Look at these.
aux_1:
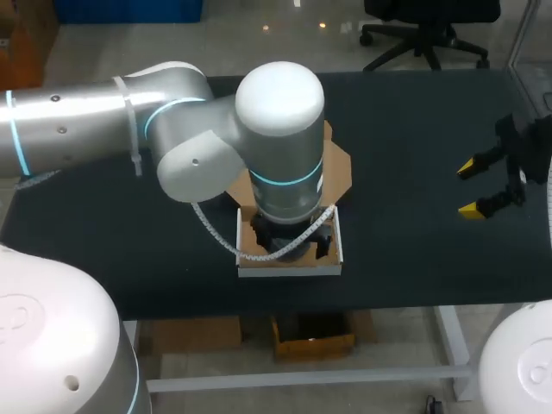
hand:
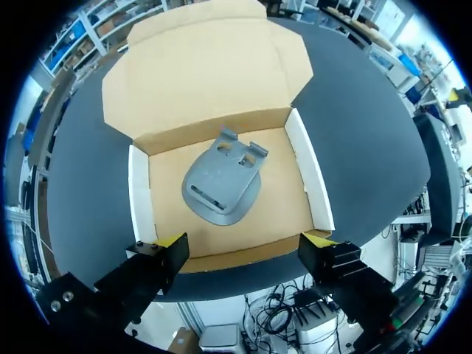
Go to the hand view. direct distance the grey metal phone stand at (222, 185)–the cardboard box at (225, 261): 8.2 cm
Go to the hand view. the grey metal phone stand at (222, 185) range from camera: 16.8 cm
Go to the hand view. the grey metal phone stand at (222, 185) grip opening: 8.5 cm
